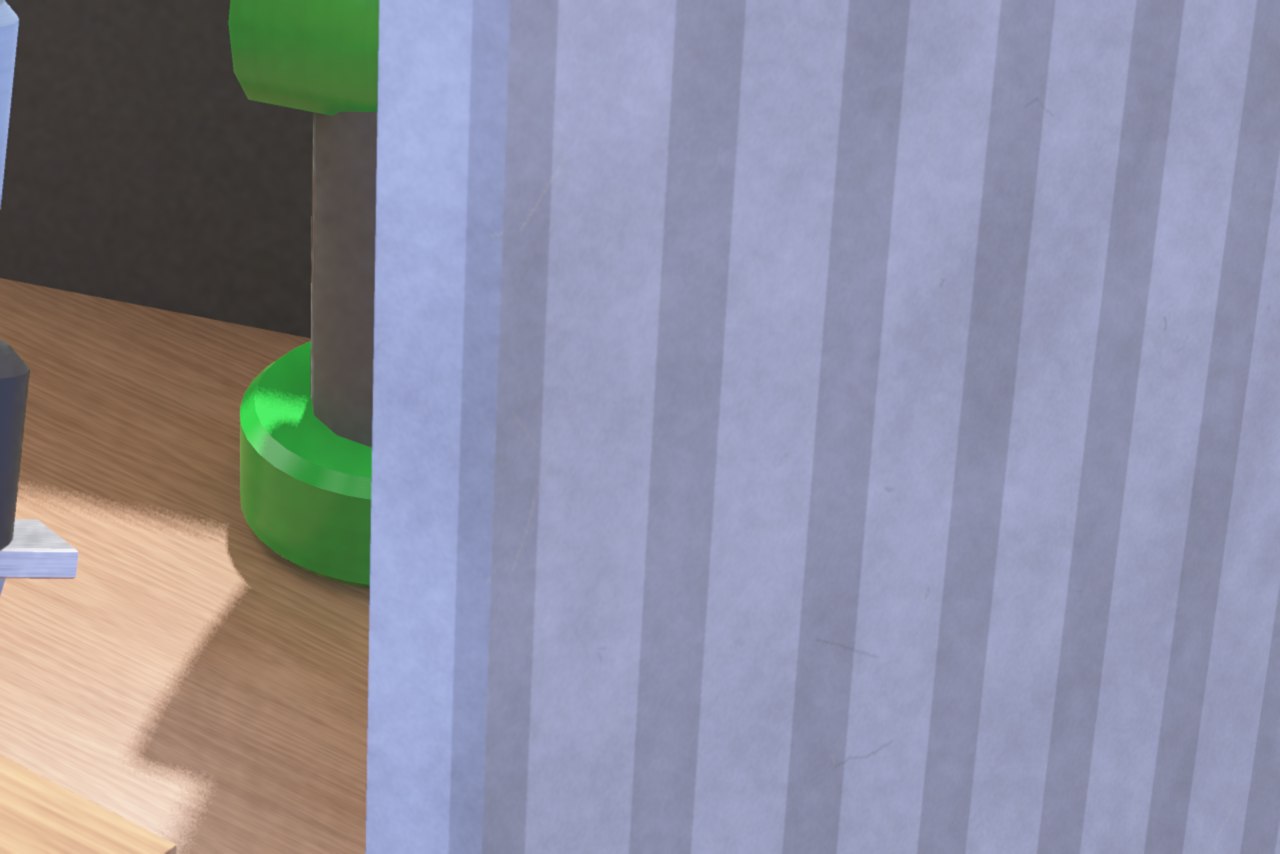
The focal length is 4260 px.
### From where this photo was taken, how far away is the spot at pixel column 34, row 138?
approx. 125.8 centimeters

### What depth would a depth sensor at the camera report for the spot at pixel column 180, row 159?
approx. 124.6 centimeters

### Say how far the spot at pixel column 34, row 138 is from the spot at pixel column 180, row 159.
approx. 4.6 centimeters

